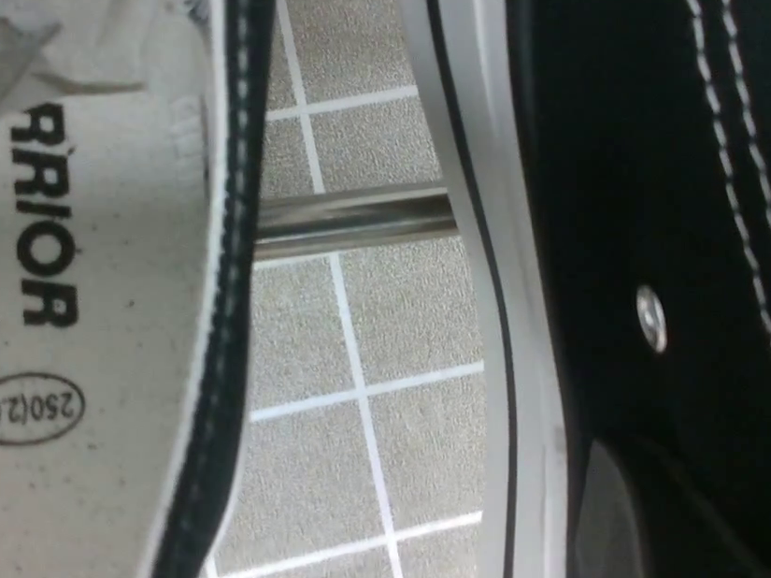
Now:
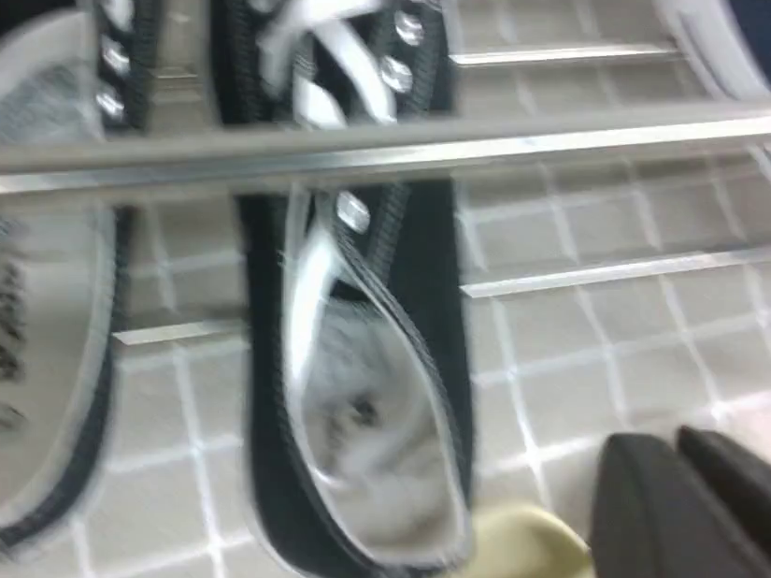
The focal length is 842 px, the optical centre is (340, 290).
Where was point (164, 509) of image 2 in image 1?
[307, 475]
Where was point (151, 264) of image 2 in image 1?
[287, 108]
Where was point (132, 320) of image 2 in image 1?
[259, 194]
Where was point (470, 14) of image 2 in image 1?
out of view
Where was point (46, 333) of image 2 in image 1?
[117, 240]
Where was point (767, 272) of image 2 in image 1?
out of view
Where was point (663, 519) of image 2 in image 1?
on the gripper
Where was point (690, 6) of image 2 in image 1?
out of view
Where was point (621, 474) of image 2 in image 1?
on the gripper
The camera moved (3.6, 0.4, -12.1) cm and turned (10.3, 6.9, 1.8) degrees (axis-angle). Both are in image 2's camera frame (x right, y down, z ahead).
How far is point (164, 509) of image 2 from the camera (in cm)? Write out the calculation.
Match in image 1: (307, 475)
Lens distortion: small
With the camera's turn undone = (307, 475) rotated by (-10.3, -6.9, -1.8) degrees = (208, 648)
Disparity in y = 648 - 509 = 139 px
Pixels from centre = 648 - 290 = 358 px
Depth = (focal length * move down - pixels from centre * move ahead) / disparity = (842 * 0.4 - 358 * (-12.1)) / 139 = (336.8 - (-4331.8)) / 139 = 4668.6 / 139 = 33.6 cm
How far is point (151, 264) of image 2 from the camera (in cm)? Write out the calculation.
Match in image 1: (287, 108)
Lens distortion: small
With the camera's turn undone = (287, 108) rotated by (-10.3, -6.9, -1.8) degrees = (183, 264)
Disparity in x = 183 - 151 = 32 px
Pixels from centre = 183 - 340 = -157 px
Depth = (focal length * move right - pixels from centre * move ahead) / disparity = (842 * 3.6 - (-157) * (-12.1)) / 32 = (3031.2 - 1899.7) / 32 = 1131.5 / 32 = 35.4 cm
